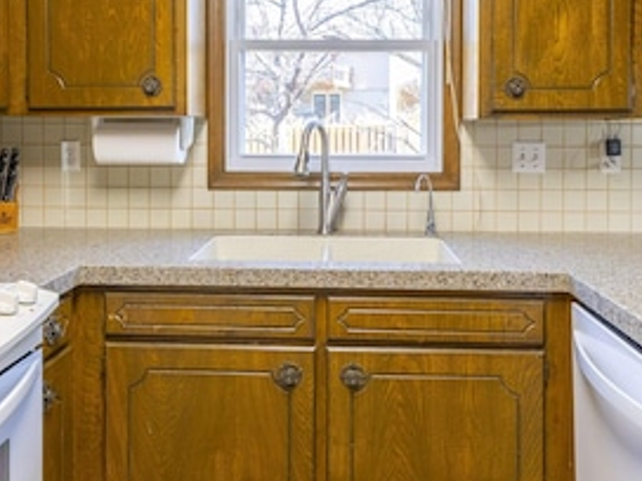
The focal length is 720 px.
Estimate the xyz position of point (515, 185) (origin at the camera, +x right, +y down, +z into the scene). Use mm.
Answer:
(650, -193, 2413)

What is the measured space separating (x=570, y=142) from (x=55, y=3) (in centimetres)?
169

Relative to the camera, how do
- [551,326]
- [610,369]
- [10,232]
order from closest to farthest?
[610,369] < [551,326] < [10,232]

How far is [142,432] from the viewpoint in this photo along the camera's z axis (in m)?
1.95

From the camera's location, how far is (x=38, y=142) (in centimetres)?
243

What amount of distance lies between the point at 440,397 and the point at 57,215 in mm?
1415

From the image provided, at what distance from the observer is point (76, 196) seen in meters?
2.46

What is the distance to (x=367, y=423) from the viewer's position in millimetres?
1912

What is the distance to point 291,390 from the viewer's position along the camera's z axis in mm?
1911

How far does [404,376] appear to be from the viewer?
1890 mm

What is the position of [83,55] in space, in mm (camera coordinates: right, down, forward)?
(-709, -556, 2090)

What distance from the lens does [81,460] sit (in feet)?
6.41

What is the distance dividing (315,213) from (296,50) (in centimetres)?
58

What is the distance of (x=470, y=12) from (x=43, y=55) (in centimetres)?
132

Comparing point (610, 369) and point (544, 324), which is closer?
point (610, 369)

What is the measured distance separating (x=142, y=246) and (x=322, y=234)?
573 mm

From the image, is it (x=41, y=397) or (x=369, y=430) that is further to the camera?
(x=369, y=430)

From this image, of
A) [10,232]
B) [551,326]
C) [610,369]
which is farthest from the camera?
[10,232]

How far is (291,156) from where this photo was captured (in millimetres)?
2512

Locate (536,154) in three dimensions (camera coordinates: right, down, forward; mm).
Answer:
(717, -293, 2387)

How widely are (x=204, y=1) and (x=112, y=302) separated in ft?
3.46

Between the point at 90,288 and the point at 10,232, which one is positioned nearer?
the point at 90,288

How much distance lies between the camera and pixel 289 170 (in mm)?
2488
